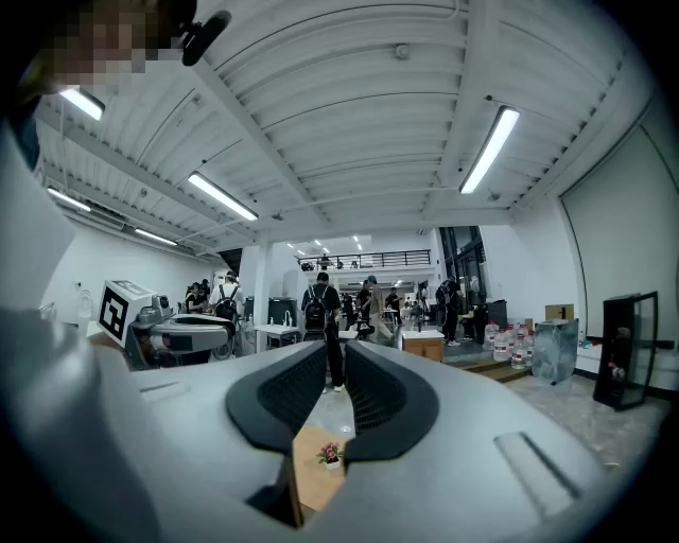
What distance is the spot at <341, 187> from the camera at? Roughly is fine. Reply in plain English.
Answer: Along the camera's viewing axis, the spot at <341, 187> is 2.2 metres out.
How far off is the spot at <216, 248> from whoever took this picture? Roughly is fine. Reply in plain English.
Answer: The camera is separated from the spot at <216, 248> by 4.0 metres.
Tell me how far into the scene the spot at <477, 317> sits, measured from the camera. Roughly is fine. Reply in plain English.
Answer: From the viewpoint of this photo, the spot at <477, 317> is 2.8 metres away.
Estimate depth: the spot at <258, 195>. Roughly is fine. Reply in plain English.
Answer: The estimated depth of the spot at <258, 195> from the camera is 2.3 metres.
What distance separates the spot at <477, 317> from the spot at <245, 154>? Roughly is fine. Reply in plain English.
Answer: A string stretched from the spot at <477, 317> to the spot at <245, 154> would measure 5.0 metres.
